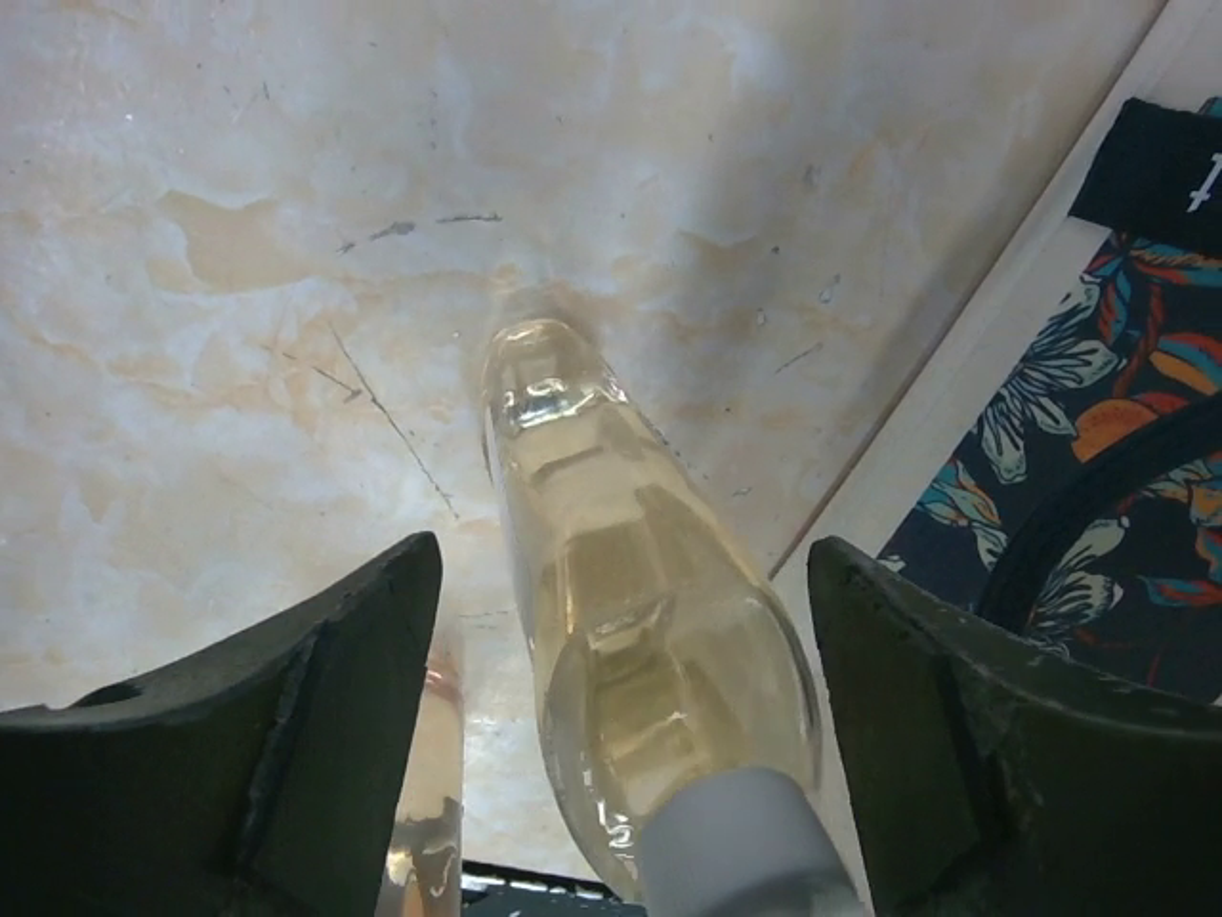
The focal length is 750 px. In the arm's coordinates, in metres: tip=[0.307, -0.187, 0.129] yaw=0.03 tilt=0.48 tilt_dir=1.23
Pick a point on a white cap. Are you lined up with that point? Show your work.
White cap: pixel (736, 845)
Where the gripper would land: (625, 555)
Error right in the image ≈ 0.005 m
Error up in the image ≈ -0.010 m
Image right, in the arm's axes = (cos(yaw), sin(yaw)) = (cos(0.03), sin(0.03)) = (1.000, 0.030)
Image up, in the arm's axes = (-sin(yaw), cos(yaw)) = (-0.030, 1.000)
Move = error right × image right + error up × image up = 0.005 × (1.000, 0.030) + (-0.010) × (-0.030, 1.000) = (0.005, -0.010) m
New position = tip + move = (0.307, -0.187) + (0.005, -0.010) = (0.312, -0.197) m
Distance to move = √(0.005² + (-0.010)²) = 0.011 m
Lined up (within 0.02 m)? 0.011 < 0.02, so yes
